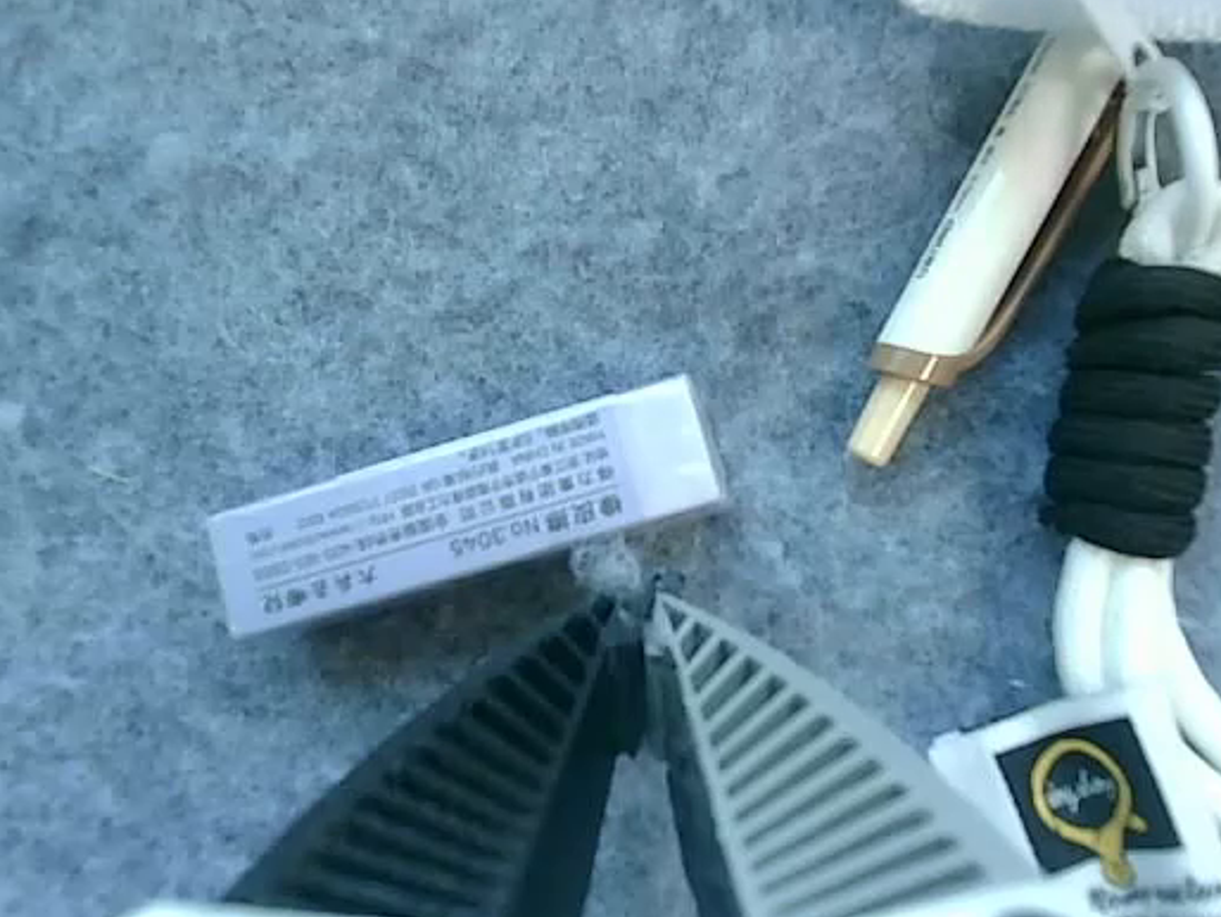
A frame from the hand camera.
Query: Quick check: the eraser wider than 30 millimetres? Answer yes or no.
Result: No.
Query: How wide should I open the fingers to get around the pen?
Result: About 14 millimetres.
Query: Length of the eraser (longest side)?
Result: About 59 millimetres.
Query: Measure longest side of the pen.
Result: About 55 millimetres.
